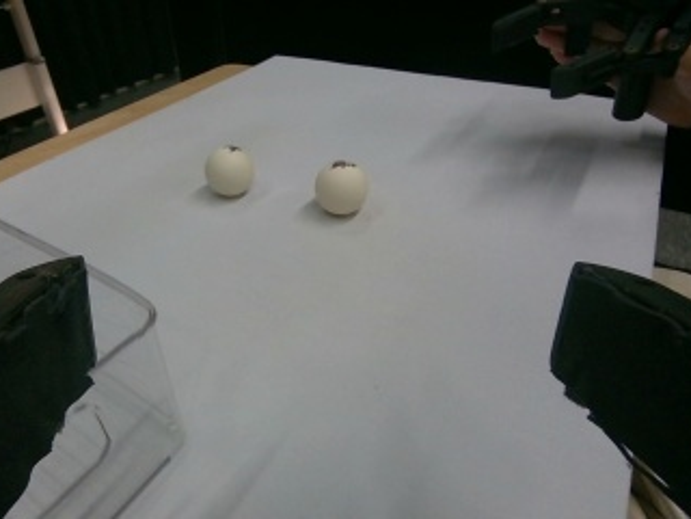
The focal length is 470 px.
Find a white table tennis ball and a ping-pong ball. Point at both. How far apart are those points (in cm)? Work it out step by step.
White table tennis ball: pixel (340, 189), depth: about 33.7 cm
Ping-pong ball: pixel (229, 165), depth: about 36.8 cm
Offset in the image plane: about 8.5 cm
Depth offset = 36.8 - 33.7 = 3.1 cm
Straight-line distance = sqrt(offset in the image plane^2 + depth offset^2) = sqrt(8.5^2 + 3.1^2) = 9.0 cm
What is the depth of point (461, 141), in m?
0.452
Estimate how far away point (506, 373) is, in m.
0.239
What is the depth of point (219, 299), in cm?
29.2
